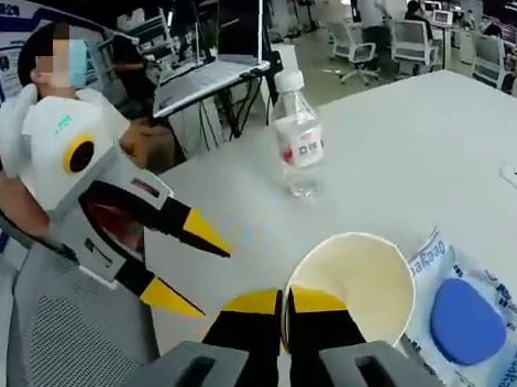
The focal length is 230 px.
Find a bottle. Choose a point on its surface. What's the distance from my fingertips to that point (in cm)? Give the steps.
Where the fingertips would meet: at (296, 278), depth ≈ 12.8 cm
Bottle: at (295, 123), depth ≈ 25.3 cm
Forward = object depth − fingertip depth = 25.3 − 12.8 = 12.5 cm
Right of the fingertips ≈ 0.9 cm
Down from the fingertips ≈ -12.2 cm
Total distance = √(forward² + right² + down²) = √(12.5² + 0.9² + (-12.2)²) = 17.5 cm
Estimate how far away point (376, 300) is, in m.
0.104
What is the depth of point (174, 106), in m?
0.394
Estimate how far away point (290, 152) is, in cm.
27.4
